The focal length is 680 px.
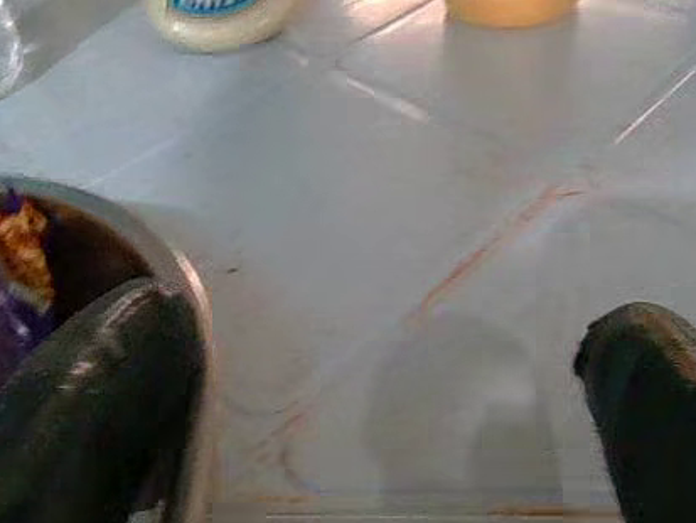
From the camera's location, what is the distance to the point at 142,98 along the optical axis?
0.793 feet

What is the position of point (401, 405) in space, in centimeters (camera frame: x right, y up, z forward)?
(1.0, -2.8, 12.9)

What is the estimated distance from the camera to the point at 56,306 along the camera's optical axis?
137 mm

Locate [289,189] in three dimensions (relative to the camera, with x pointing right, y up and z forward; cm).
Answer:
(-1.7, 2.0, 19.1)

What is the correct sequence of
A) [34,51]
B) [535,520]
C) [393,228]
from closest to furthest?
[535,520]
[393,228]
[34,51]

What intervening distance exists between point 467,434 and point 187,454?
0.053 meters

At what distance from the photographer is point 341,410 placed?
12.9cm

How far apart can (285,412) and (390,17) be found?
195 millimetres

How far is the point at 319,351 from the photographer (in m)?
0.142

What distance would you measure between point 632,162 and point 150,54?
0.184m

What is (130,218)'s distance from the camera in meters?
0.146

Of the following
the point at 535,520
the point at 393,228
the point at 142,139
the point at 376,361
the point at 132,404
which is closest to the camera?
the point at 132,404

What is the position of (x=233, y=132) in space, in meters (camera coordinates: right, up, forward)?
(-0.037, 0.041, 0.218)

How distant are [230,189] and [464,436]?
104 millimetres

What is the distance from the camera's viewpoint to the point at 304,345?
0.143 metres

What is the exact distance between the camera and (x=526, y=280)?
15.4 cm

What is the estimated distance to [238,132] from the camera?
0.218 metres

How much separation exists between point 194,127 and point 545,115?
0.362 feet

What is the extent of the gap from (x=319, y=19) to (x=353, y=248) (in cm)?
14.6

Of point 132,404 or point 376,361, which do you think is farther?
point 376,361

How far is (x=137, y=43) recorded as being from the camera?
279 millimetres

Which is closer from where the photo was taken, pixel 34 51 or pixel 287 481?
pixel 287 481

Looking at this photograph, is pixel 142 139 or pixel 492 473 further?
pixel 142 139
